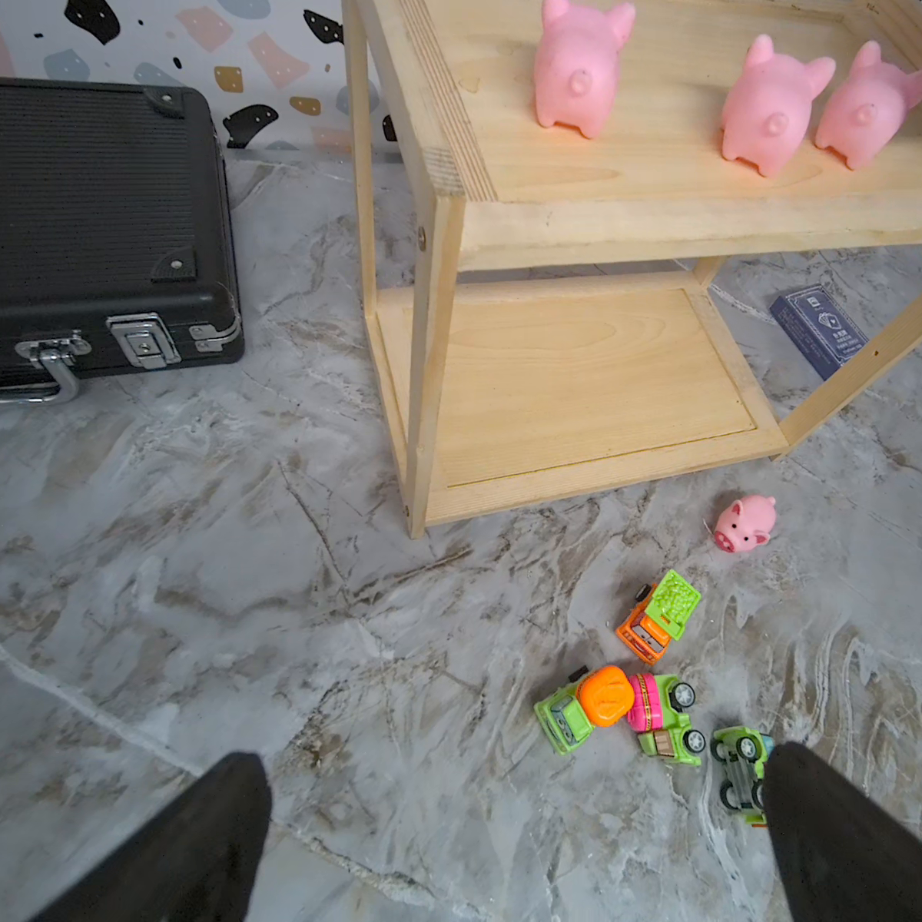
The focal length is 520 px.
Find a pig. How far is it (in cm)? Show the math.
Position in the image: (577, 62)
Edge pixels: (535, 60), (618, 71)
Size in pixels = √((618 − 535)² + (71 − 60)²) = 84 px
Real size ≈ 2.9 cm
Depth = focal length × real size / size in pixels = 520 × 2.9 / 84 = 18.0 cm
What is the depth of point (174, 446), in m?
0.329
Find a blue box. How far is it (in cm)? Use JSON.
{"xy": [823, 331], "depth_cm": 48.2}
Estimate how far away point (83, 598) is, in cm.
28.2
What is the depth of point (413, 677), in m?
0.299
